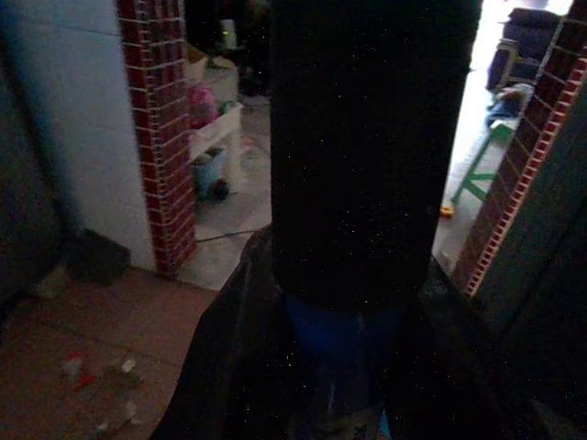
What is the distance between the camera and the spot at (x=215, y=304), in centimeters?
6.5 centimeters from the camera.
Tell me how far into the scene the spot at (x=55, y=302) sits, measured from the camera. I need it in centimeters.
About 107.1 centimeters.
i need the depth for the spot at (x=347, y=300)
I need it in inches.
2.4 inches, roughly.
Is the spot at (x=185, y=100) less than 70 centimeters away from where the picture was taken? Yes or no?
no
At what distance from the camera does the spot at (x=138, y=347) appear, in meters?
It's about 0.977 meters away.
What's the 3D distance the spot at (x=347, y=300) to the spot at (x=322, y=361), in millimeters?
About 14 millimeters.
